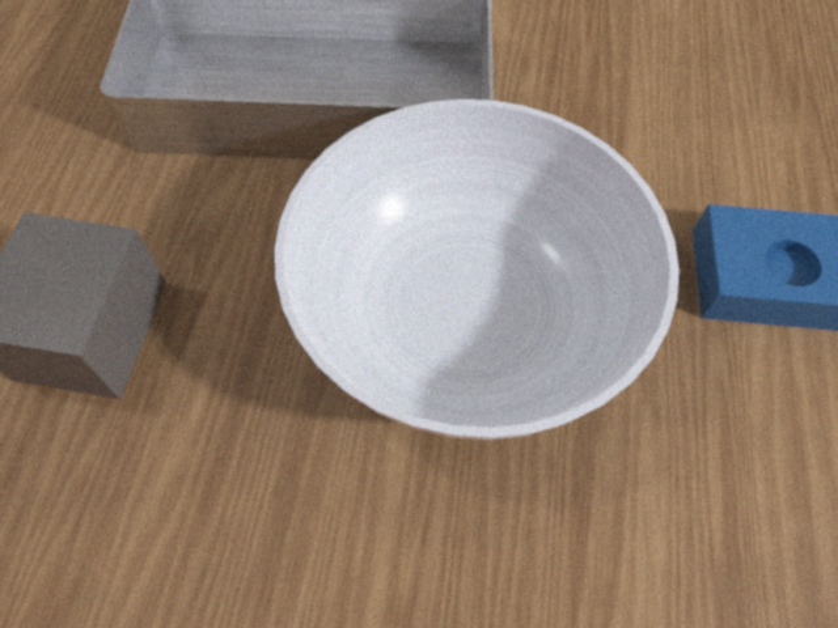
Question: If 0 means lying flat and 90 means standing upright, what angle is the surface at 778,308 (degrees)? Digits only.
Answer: 90

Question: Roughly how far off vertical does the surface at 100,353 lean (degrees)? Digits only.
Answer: 0

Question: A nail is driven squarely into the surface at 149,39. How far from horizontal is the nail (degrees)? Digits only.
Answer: 0

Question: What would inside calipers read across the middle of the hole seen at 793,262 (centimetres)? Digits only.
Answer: 2.2

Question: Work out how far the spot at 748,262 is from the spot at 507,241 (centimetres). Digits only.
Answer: 9.7

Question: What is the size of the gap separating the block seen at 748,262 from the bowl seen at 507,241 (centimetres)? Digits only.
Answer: 3.3

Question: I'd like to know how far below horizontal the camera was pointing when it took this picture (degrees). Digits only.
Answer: 61

